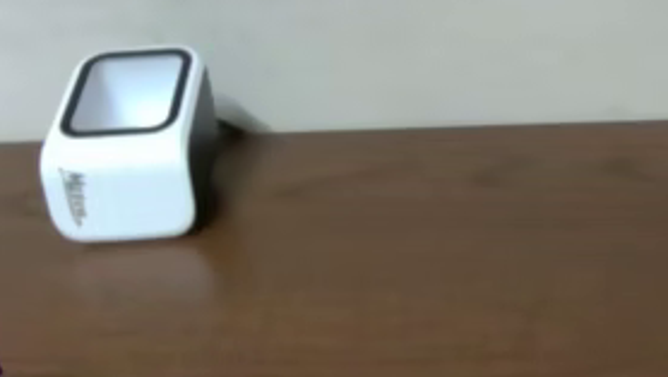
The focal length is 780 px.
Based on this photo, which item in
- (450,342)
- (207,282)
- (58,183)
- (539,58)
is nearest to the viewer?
(450,342)

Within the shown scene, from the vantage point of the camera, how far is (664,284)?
38.8cm

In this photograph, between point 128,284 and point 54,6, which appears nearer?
point 128,284

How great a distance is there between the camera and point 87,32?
0.626 metres

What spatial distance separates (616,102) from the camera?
577 millimetres

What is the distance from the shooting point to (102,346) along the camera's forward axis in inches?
16.27

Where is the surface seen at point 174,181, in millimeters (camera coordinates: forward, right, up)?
(482, -90, 3)

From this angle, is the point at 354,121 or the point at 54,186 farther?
the point at 354,121

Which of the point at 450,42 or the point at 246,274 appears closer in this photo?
the point at 246,274

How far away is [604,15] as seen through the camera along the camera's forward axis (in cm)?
55.0

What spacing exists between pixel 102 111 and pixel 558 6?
0.316 m

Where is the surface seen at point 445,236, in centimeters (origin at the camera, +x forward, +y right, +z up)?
(46.2, 6.8, -2.9)

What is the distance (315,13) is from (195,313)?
0.847 feet

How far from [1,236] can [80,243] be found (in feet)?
0.185

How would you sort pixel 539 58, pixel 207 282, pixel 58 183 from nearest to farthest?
pixel 207 282, pixel 58 183, pixel 539 58

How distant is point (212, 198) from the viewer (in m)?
0.545

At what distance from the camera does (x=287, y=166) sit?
1.887ft

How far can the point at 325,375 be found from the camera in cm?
36.5

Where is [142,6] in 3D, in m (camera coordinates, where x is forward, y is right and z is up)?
(0.610, -0.134, 0.131)

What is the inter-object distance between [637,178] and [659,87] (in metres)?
0.109

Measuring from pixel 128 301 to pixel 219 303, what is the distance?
5.2 cm

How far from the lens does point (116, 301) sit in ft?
1.470

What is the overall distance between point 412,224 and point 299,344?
0.124 metres
